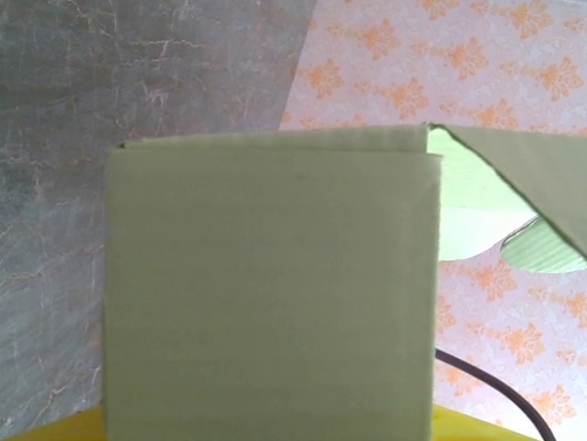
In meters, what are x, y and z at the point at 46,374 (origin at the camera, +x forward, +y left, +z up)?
(0.249, 0.141, -0.088)

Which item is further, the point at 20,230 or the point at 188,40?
the point at 188,40

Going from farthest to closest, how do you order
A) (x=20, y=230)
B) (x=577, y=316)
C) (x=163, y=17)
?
(x=577, y=316), (x=163, y=17), (x=20, y=230)

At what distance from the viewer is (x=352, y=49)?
0.680 m

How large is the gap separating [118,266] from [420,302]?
0.125ft

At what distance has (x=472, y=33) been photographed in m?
0.655

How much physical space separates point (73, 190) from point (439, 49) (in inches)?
22.76

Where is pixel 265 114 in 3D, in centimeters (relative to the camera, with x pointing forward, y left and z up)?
(54.6, 3.4, 12.4)

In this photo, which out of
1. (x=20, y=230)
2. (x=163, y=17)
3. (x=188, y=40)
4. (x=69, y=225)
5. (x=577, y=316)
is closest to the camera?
(x=20, y=230)

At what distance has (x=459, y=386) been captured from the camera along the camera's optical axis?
24.95 inches

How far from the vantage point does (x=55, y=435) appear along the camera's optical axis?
0.067m

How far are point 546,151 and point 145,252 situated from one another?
0.063 m

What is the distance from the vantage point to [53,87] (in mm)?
196

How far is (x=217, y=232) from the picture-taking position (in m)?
0.056

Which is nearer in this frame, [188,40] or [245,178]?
[245,178]

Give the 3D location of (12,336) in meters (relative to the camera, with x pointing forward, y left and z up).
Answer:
(0.213, 0.137, -0.056)

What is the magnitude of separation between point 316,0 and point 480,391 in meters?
0.599

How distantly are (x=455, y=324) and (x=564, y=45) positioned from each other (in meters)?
0.397

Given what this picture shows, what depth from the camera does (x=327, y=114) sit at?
0.677 m

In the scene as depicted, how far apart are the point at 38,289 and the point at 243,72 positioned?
28.1 cm

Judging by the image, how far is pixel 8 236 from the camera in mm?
194

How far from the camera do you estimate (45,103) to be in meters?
0.194
